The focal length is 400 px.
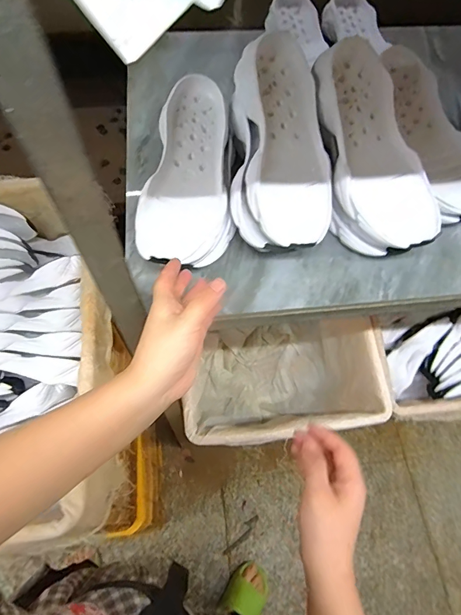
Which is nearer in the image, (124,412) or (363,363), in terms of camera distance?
(124,412)

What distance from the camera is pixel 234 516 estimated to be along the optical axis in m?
1.22

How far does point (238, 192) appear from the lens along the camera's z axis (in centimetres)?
51.8

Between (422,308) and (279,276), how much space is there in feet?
2.22

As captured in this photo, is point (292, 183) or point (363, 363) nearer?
point (292, 183)

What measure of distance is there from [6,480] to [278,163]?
44.2 centimetres

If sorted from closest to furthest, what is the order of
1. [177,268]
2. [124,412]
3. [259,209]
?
[124,412] → [177,268] → [259,209]

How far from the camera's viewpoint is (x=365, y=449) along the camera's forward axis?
130.6cm

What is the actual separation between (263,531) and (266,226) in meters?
1.05

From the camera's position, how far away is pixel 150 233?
48.7 centimetres

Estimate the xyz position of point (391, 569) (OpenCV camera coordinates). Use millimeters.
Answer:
(478, 775, 1172)

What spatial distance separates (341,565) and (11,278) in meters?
0.73

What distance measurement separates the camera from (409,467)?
1307mm

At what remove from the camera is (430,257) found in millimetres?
539

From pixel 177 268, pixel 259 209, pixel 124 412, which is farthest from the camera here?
pixel 259 209

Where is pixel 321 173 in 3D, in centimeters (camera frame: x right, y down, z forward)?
(11.7, -17.2, 50.8)

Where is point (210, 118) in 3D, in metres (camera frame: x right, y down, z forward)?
(-0.028, -0.265, 0.554)

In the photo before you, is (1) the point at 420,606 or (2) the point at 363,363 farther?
(1) the point at 420,606

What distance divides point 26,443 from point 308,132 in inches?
18.39

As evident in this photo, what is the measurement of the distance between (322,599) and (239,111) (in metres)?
0.55

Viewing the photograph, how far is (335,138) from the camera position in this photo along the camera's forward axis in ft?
1.67

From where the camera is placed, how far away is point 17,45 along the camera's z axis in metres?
0.19

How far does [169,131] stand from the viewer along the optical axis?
525mm
